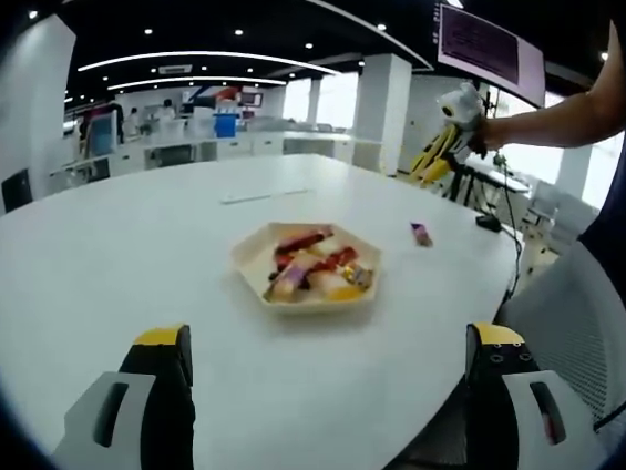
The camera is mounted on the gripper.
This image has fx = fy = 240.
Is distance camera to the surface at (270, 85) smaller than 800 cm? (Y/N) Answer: Y
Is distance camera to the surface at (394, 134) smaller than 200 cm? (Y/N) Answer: N
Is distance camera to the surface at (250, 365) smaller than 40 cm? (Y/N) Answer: Y
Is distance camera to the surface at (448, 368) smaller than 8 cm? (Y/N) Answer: N
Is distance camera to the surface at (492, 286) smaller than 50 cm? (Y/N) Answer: Y
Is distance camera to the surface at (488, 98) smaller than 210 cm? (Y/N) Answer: Y
